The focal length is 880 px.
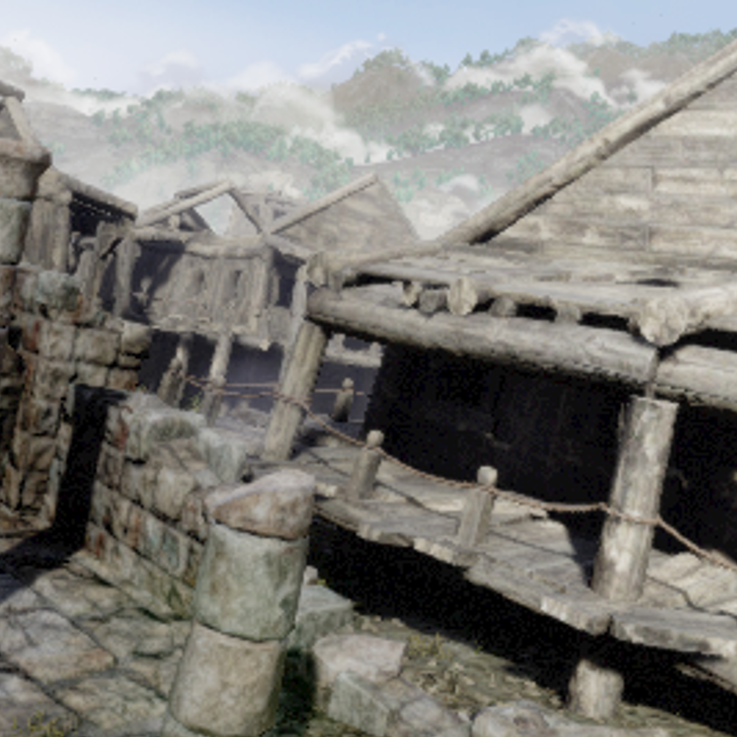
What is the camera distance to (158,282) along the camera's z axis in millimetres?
31685

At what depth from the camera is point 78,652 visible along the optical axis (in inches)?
294

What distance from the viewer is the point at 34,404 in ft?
32.4

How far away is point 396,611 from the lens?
1141 cm

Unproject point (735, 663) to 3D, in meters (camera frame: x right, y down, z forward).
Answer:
(2.83, 2.25, 7.68)

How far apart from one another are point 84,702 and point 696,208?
841 cm

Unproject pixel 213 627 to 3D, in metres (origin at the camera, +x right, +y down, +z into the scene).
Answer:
(-0.80, 1.27, 4.58)

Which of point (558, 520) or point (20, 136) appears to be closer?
point (558, 520)

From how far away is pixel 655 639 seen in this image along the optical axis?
7.61m

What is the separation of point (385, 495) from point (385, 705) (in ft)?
11.2

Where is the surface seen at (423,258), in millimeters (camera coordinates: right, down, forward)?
(723, -1597, 12346)

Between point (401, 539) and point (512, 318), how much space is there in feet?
8.32

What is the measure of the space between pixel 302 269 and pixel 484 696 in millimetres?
18932

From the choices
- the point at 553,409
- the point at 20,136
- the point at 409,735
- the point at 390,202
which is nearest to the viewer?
the point at 409,735

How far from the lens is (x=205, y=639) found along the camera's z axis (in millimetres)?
4591

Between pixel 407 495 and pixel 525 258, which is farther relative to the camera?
pixel 525 258

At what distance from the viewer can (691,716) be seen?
28.2 feet

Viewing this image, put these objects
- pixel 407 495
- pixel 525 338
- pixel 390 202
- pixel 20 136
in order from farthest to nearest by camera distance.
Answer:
1. pixel 390 202
2. pixel 20 136
3. pixel 407 495
4. pixel 525 338

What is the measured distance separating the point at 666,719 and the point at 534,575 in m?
1.57

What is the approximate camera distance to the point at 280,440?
11.2 metres

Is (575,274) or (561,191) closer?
(575,274)

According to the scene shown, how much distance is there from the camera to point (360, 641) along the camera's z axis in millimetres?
7822

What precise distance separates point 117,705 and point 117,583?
229 cm
